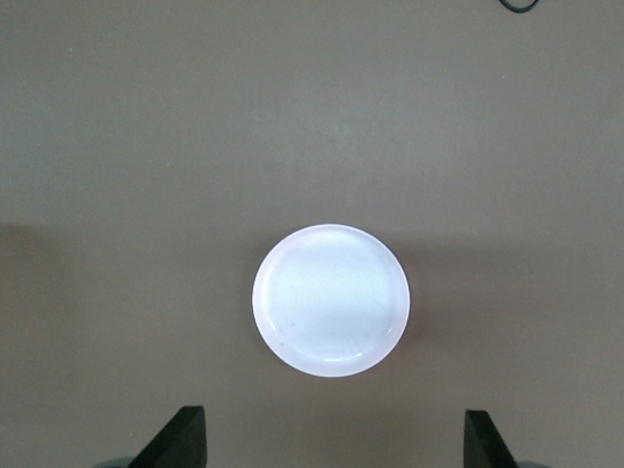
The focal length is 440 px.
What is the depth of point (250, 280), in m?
0.53
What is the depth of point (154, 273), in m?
0.53
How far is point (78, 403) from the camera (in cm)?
56.0
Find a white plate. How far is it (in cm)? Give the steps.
Position in the image: (331, 285)
Edges: (252, 300), (408, 300)
Size in pixels = 408 - 252 = 156 px
Actual size: about 18.4 cm
Depth = focal length * actual size / size in pixels = 440 * 18.4 / 156 = 51.9 cm
